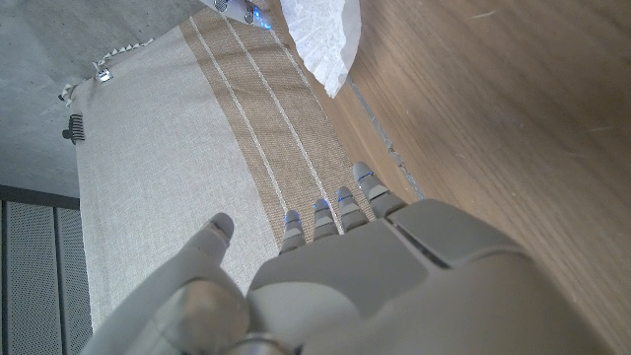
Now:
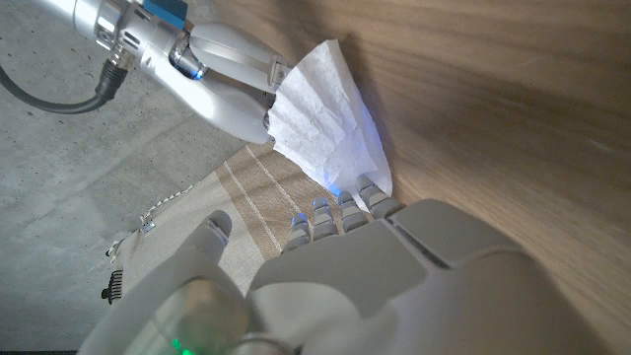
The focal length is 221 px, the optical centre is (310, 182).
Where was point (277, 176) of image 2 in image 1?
[247, 43]
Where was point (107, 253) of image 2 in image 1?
[61, 97]
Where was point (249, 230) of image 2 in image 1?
[216, 94]
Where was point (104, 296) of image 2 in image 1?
[65, 136]
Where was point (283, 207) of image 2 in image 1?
[251, 77]
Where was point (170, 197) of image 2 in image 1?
[127, 47]
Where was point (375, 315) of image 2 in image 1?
on the gripper
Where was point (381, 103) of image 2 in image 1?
out of view
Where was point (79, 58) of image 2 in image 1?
out of view
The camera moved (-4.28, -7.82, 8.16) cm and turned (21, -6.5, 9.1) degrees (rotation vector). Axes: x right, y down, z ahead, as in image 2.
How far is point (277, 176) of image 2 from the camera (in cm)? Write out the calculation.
Same point in image 1: (247, 43)
Lens distortion: small, but non-square pixels can throw off triangulation
Estimated depth: about 78.9 cm
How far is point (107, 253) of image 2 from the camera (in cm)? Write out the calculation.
Same point in image 1: (61, 97)
Lens distortion: small, but non-square pixels can throw off triangulation
Estimated depth: about 91.7 cm
